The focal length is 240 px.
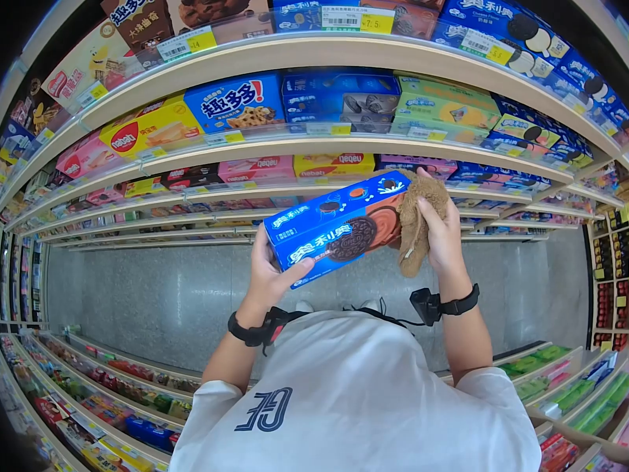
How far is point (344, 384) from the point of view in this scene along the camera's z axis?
23.7 cm

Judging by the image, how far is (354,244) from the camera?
329mm

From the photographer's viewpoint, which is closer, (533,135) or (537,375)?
(533,135)

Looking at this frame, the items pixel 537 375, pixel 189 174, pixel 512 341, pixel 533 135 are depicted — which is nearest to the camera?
pixel 533 135

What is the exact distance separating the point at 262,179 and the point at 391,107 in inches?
14.71

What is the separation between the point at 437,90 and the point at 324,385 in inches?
18.58

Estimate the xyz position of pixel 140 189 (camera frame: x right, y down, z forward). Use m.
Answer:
(-0.542, -0.152, 0.601)

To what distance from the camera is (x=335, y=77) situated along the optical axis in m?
0.329

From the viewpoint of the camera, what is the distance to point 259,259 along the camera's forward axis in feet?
1.026

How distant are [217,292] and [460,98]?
146.8cm

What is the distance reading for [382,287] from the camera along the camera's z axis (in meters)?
1.359

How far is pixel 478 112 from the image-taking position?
0.325 m

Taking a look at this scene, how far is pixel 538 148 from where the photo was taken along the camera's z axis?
362 mm

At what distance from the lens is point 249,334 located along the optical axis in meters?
0.330

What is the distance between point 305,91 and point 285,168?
0.259m

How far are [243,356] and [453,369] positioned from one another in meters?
0.357

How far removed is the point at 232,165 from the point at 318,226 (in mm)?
395

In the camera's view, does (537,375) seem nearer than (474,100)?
No

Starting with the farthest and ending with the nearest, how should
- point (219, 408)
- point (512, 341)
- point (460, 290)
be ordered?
point (512, 341) → point (460, 290) → point (219, 408)

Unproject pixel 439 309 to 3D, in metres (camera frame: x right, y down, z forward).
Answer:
(0.197, 0.115, 0.335)

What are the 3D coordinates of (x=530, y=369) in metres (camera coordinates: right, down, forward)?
(1.304, 0.803, 0.857)

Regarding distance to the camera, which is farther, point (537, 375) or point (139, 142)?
point (537, 375)

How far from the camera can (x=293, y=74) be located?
337 mm
